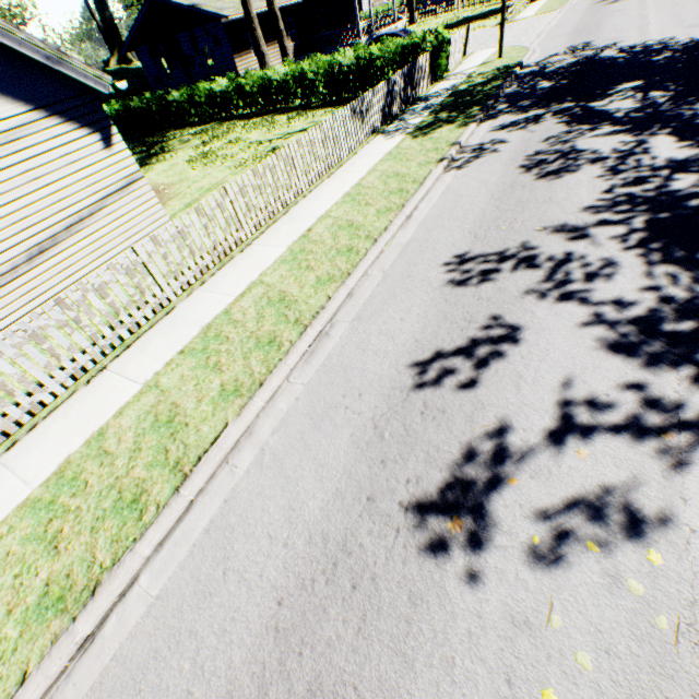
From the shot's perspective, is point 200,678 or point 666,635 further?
point 200,678

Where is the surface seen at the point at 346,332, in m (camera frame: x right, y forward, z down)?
(-0.04, 5.43, -0.26)

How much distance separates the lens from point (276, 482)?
391 cm

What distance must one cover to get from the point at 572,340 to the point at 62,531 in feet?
21.0

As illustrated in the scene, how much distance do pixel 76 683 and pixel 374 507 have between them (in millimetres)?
2927

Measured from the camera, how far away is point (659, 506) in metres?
2.98

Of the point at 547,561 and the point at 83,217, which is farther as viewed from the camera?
the point at 83,217

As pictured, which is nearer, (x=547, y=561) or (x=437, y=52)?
(x=547, y=561)

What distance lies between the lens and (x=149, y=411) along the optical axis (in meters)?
4.97

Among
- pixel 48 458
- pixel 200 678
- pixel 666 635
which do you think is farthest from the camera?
pixel 48 458

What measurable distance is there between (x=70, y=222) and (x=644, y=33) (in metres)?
22.4

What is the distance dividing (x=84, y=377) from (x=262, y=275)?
3.52 m

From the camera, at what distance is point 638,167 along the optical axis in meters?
7.03

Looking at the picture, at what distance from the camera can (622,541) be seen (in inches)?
113

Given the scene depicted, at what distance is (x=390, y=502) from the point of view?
3.48m

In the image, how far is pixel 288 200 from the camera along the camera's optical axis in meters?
9.46

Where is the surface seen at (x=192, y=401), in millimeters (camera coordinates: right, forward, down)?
(-2207, 4922, 731)

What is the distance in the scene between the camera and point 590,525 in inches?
118

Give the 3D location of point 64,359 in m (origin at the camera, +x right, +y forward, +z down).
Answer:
(-4.64, 5.70, 0.17)

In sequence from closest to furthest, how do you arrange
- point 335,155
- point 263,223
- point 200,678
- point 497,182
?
point 200,678, point 497,182, point 263,223, point 335,155

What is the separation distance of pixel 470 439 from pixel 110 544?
13.0 ft

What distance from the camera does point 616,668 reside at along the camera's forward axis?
2387mm

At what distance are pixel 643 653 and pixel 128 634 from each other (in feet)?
13.6
